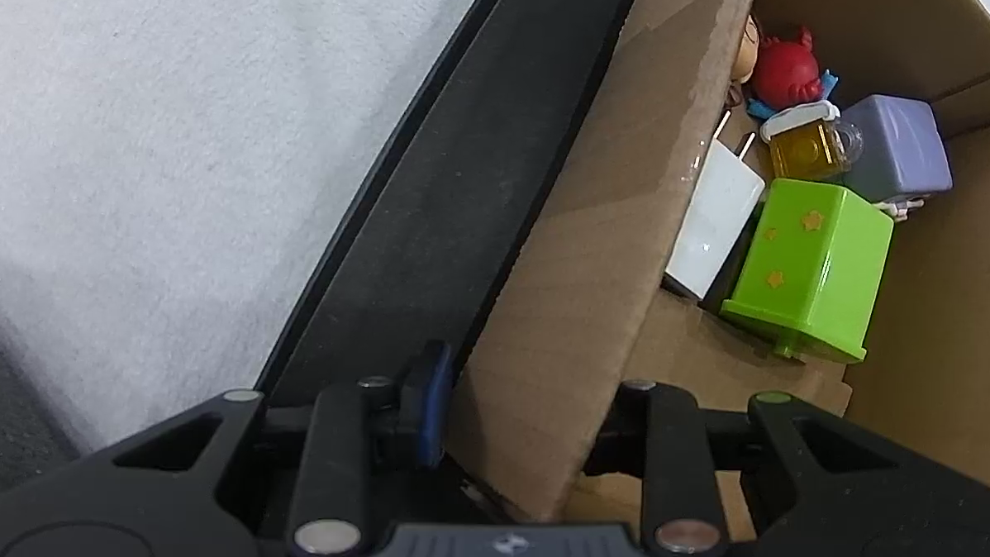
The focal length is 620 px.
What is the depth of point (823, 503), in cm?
6.1
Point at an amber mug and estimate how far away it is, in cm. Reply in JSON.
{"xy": [805, 149], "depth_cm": 20.4}
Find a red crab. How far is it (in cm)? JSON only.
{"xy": [784, 66], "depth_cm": 21.1}
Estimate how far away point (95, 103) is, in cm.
16.6
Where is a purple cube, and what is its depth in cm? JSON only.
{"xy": [901, 146], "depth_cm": 19.5}
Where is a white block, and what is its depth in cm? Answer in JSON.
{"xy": [715, 227], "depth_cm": 19.9}
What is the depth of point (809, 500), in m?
0.063
